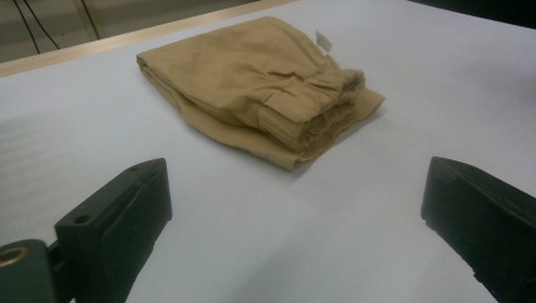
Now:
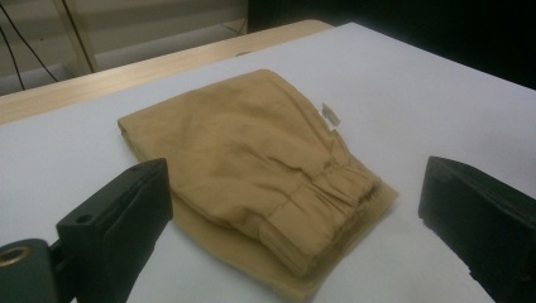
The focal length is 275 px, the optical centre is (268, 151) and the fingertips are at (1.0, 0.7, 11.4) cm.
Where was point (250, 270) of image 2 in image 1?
[251, 148]
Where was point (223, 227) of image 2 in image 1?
[229, 124]
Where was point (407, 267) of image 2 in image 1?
[392, 151]
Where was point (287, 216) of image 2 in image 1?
[280, 99]
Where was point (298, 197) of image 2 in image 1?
[291, 89]
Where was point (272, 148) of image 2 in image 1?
[271, 65]
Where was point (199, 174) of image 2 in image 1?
[207, 88]
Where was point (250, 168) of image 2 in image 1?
[252, 81]
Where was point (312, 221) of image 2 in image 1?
[302, 101]
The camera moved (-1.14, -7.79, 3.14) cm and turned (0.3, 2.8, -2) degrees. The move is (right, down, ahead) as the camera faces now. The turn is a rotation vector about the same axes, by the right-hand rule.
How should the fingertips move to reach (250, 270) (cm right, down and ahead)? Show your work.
In image 1: (251, 148)
Lens distortion: small
With the camera's turn undone = (251, 148) rotated by (-0.3, -2.8, 2) degrees = (238, 149)
Parallax in y = 149 - 270 = -121 px
Pixels from centre = 149 - 151 = -2 px
Depth = (focal length × move down - pixels from centre × move ahead) / parallax = (275 × (-7.79) - (-2) × 3.14) / (-121) = (-2142.25 - (-6.28)) / (-121) = -2135.97 / (-121) = 17.7 cm
Right of the camera = (x - centre x) × depth / focal length = (250 - 268) × 17.7 / 275 = -1.2 cm
Down from the camera = (y - centre y) × depth / focal length = (270 - 151) × 17.7 / 275 = 7.7 cm
From the fingertips = (right, down, depth) - fingertips = (-1.2, 7.7, 17.7) - (1.0, 0.7, 11.4) = (-2.2, 7.0, 6.3) cm
Between the fingers? no
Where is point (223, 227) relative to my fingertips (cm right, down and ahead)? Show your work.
In image 1: (229, 124)
Lens distortion: small
With the camera's turn undone = (229, 124) rotated by (-0.3, -2.8, 2) degrees = (216, 124)
Parallax in y = 124 - 227 = -103 px
Pixels from centre = 124 - 151 = -27 px
Depth = (focal length × move down - pixels from centre × move ahead) / parallax = (275 × (-7.79) - (-27) × 3.14) / (-103) = (-2142.25 - (-84.78)) / (-103) = -2057.47 / (-103) = 20.0 cm
Right of the camera = (x - centre x) × depth / focal length = (223 - 268) × 20.0 / 275 = -3.3 cm
Down from the camera = (y - centre y) × depth / focal length = (227 - 151) × 20.0 / 275 = 5.5 cm
From the fingertips = (right, down, depth) - fingertips = (-3.3, 5.5, 20.0) - (1.0, 0.7, 11.4) = (-4.3, 4.8, 8.6) cm
Between the fingers? no
